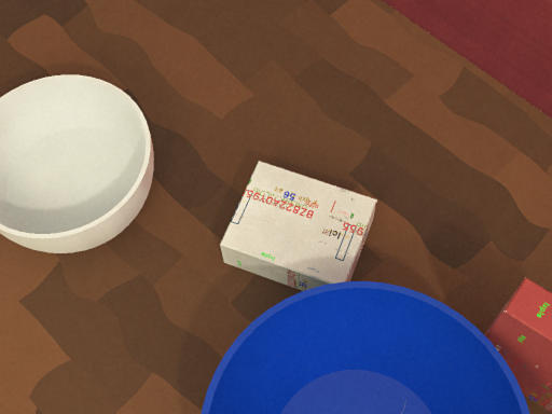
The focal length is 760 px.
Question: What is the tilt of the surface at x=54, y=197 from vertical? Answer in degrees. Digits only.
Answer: 90

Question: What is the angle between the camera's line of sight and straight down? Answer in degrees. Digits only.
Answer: 27

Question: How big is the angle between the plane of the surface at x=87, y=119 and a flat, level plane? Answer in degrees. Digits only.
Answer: 66

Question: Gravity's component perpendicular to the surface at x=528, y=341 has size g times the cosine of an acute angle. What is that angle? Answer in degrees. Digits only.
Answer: 90

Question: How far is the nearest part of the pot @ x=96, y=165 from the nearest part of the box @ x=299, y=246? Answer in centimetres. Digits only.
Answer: 5.3

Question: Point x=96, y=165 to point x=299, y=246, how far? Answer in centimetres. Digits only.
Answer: 14.5

